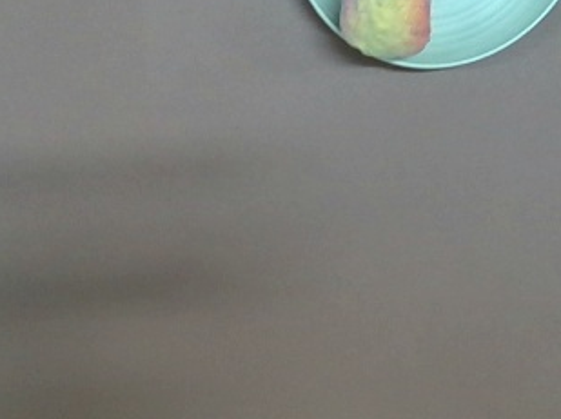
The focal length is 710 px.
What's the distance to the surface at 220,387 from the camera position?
64.9 cm.
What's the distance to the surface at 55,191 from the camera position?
60.4 cm.
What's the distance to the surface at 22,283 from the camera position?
62.5 cm.
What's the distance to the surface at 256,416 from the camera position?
65.7 cm.
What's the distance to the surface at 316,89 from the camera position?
58.4 cm.
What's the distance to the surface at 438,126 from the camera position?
59.1 cm.
